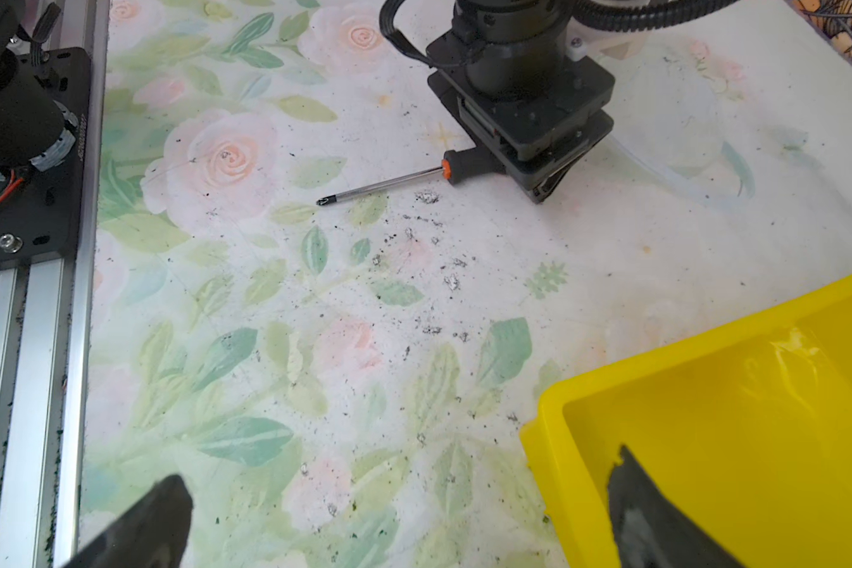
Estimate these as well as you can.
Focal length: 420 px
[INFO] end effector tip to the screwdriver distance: 26 cm
